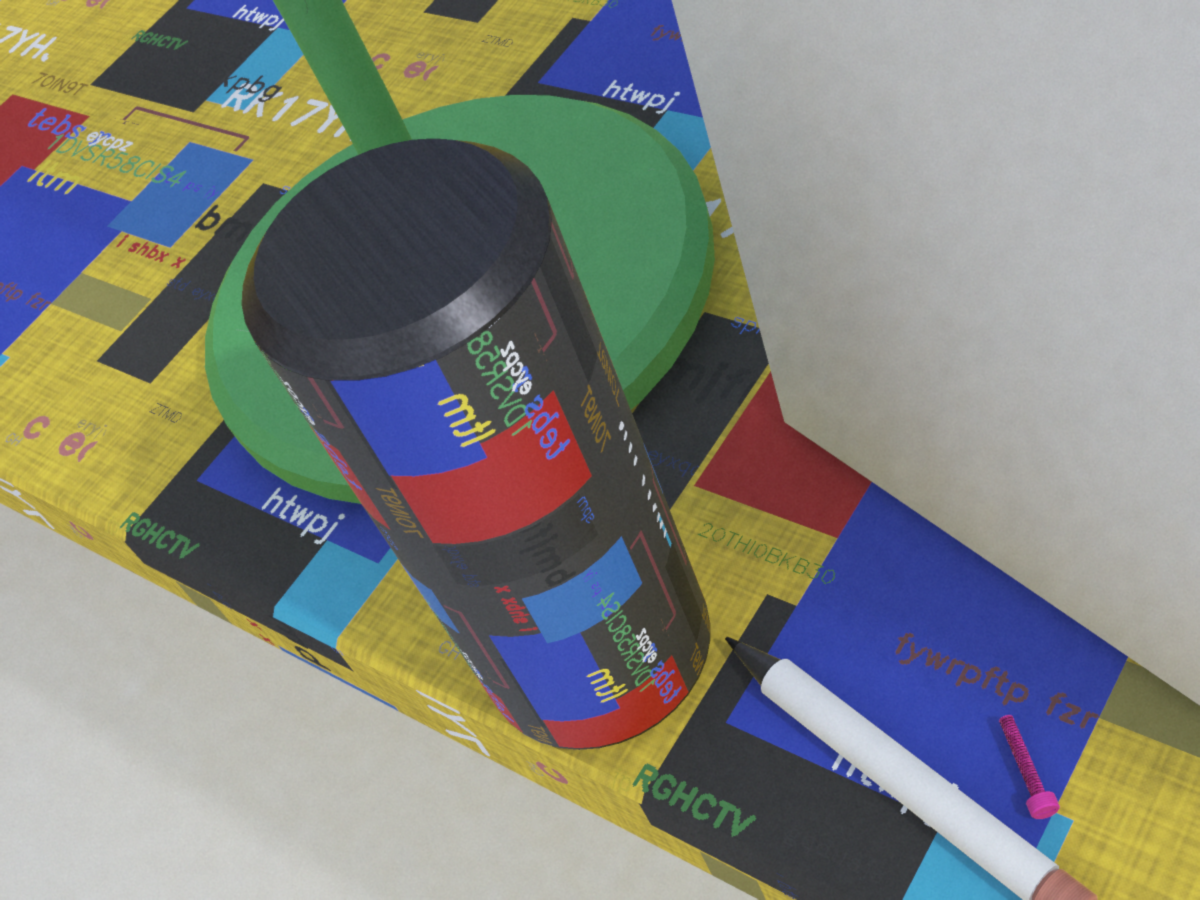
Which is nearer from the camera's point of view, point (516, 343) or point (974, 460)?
point (516, 343)

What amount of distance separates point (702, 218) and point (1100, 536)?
0.518ft

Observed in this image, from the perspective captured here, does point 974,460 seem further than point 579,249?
No

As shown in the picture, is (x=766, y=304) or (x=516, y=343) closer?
(x=516, y=343)

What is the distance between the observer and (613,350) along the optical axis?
1.211 ft

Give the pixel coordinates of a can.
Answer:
(484,431)

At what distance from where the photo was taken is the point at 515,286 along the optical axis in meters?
0.225

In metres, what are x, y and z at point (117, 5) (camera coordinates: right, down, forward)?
(-0.190, -0.175, 0.579)

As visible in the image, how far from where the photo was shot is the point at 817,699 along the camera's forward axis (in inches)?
12.02

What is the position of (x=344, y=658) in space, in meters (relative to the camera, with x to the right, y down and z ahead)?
(-0.063, 0.051, 0.363)

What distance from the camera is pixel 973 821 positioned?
281mm

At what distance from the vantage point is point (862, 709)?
311 mm

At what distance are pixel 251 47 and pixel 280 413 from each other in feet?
0.674

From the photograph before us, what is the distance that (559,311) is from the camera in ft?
0.778

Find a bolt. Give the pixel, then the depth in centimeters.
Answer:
[1038, 798], 28.4 centimeters

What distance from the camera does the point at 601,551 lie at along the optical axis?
0.271 meters

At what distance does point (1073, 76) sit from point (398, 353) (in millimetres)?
103

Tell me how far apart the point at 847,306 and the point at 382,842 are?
3.219 feet

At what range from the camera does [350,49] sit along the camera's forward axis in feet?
1.137
